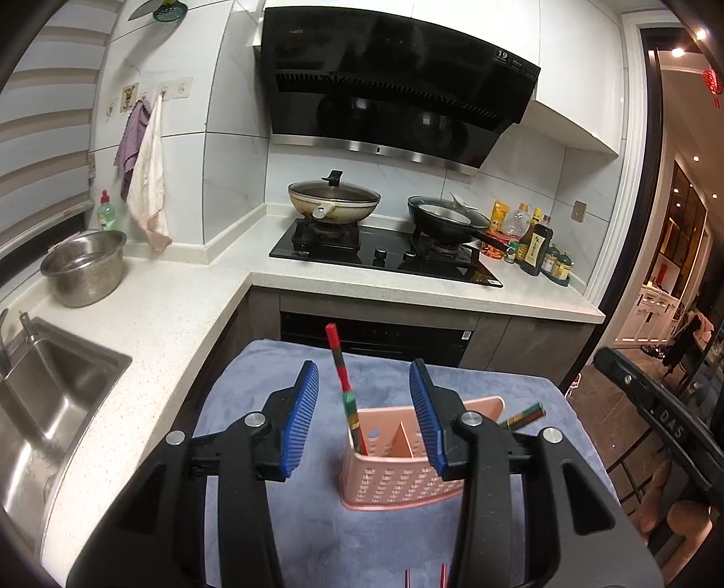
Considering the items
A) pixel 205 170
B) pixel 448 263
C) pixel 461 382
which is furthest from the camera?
pixel 448 263

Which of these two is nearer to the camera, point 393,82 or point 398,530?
point 398,530

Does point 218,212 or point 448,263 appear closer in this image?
point 218,212

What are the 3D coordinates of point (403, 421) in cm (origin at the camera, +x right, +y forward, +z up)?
(4.5, 28.3, -14.1)

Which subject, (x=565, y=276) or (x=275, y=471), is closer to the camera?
(x=275, y=471)

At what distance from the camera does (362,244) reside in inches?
38.63

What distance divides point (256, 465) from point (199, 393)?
0.463 metres

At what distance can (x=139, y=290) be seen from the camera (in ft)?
1.675

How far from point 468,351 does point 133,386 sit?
2.978ft

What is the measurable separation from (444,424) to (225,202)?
0.867m

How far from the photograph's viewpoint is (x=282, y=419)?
8.1 cm

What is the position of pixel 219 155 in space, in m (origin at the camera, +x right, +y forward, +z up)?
(-0.394, 0.627, 0.382)

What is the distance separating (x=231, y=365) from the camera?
0.477 m

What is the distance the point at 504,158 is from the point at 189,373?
1.423 metres

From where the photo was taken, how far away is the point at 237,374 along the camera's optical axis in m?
0.454

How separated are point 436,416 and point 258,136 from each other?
1113 mm

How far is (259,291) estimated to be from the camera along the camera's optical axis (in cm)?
72.0

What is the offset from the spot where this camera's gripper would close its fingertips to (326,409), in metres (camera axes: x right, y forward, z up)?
(-0.058, 0.289, -0.152)

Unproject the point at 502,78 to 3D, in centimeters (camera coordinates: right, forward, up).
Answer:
(44.9, 60.3, 69.0)

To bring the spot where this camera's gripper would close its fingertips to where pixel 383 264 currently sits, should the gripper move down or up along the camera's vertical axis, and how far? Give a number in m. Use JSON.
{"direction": "up", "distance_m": 0.124}

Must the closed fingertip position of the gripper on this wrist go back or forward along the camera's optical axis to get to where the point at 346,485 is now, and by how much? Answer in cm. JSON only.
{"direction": "forward", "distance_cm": 13.2}

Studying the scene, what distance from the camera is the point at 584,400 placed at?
4.748 feet

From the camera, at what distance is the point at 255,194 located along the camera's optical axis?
1.023m

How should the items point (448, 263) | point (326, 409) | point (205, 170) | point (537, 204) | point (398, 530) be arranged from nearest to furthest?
point (398, 530) → point (326, 409) → point (205, 170) → point (448, 263) → point (537, 204)

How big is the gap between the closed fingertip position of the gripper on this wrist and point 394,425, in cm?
19.2

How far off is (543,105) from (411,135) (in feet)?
1.746

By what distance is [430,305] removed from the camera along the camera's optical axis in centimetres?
76.0
